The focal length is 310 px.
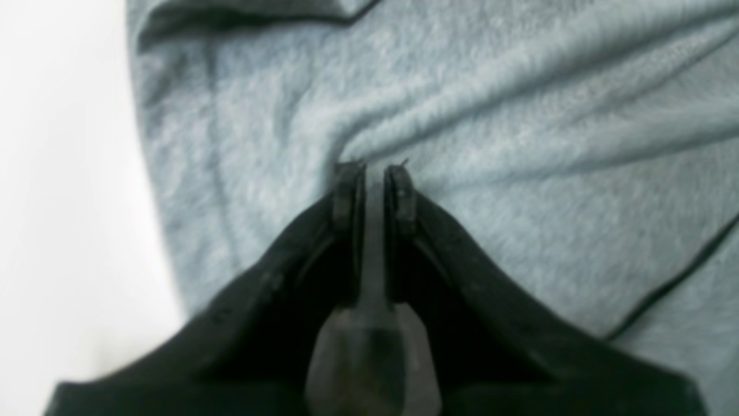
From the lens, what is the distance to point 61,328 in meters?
0.103

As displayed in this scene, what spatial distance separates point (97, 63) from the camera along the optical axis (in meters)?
0.103

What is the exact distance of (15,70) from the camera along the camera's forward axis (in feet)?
0.311

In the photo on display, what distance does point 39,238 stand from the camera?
99 mm

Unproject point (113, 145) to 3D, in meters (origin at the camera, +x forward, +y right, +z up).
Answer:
(0.107, -0.090, 0.022)

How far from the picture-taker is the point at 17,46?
0.310ft

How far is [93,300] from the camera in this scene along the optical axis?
0.341 feet

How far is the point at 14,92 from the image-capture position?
0.095m

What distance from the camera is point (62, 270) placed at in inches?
3.98

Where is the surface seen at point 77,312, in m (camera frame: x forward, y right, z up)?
(0.103, -0.100, -0.034)

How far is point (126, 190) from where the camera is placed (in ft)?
0.357

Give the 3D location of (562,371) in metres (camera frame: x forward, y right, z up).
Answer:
(0.047, 0.028, -0.024)
